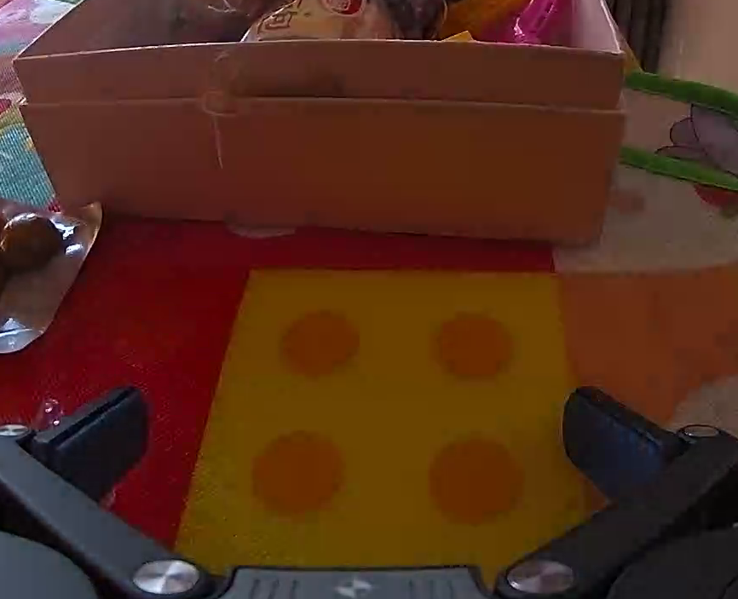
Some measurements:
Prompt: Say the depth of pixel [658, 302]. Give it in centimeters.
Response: 18.2

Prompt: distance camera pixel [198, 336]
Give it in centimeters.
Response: 18.8

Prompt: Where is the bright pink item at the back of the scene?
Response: In the box

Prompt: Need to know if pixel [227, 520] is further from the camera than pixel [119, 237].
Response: no

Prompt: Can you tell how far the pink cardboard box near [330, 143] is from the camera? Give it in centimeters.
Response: 18.6

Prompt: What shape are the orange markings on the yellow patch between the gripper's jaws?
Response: The orange markings are round, like large dots.

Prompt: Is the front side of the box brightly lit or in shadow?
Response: The front side of the box is in shadow and looks fairly dim.

